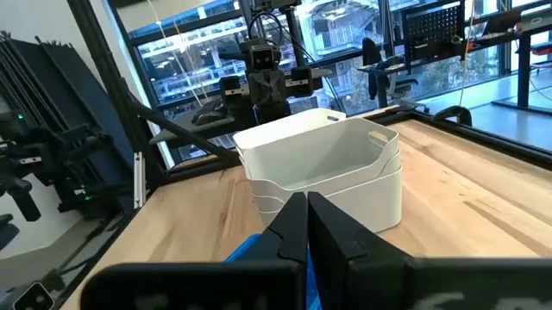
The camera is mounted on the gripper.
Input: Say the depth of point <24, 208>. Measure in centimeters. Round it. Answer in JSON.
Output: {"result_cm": 65}
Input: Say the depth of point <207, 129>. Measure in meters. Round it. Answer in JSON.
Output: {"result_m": 1.13}
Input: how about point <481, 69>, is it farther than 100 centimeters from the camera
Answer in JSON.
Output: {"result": true}
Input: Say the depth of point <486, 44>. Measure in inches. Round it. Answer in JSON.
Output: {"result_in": 89}
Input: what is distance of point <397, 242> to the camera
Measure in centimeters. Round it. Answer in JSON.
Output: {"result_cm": 35}
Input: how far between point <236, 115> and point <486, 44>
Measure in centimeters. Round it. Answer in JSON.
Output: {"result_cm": 229}
